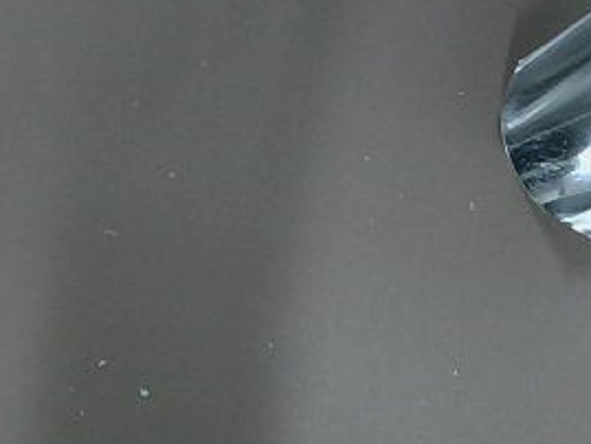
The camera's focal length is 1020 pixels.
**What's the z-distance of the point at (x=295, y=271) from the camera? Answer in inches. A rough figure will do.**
15 inches

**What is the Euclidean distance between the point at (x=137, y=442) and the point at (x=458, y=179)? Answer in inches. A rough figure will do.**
6 inches

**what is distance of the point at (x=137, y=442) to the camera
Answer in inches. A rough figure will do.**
16 inches

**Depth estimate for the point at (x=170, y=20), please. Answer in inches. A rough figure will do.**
15 inches

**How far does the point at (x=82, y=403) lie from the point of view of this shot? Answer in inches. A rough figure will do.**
16 inches

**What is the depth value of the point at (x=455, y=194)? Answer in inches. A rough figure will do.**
15 inches

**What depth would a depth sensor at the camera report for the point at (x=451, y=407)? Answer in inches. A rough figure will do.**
15 inches

